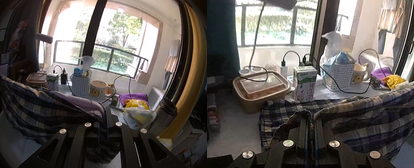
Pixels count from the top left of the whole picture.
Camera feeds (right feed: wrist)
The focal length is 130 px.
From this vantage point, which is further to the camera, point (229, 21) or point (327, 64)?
point (327, 64)

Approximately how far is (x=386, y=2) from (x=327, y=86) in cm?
170.9

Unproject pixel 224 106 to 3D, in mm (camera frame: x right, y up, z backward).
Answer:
(-261, -67, -326)

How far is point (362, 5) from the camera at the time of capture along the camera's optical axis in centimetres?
188.0

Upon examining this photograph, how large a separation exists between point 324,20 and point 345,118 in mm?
497

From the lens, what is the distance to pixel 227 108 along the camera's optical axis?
12.74 inches

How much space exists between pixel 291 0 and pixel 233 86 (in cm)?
29.5

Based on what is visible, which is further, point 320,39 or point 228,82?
point 320,39

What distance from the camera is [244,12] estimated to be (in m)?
1.44

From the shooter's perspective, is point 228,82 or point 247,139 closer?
point 247,139

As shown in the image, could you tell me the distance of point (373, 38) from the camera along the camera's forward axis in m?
1.89

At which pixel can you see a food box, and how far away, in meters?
(261, 89), 0.349 meters

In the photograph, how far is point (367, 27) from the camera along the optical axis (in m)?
1.95

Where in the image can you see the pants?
(365, 114)

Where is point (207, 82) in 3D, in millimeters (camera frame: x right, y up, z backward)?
(-266, 5, -256)

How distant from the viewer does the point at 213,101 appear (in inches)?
10.79

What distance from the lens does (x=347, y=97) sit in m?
0.48

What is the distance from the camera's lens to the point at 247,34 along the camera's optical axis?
1627 millimetres

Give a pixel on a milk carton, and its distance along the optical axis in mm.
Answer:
[304, 83], 389 mm

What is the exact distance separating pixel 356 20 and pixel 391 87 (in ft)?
6.44
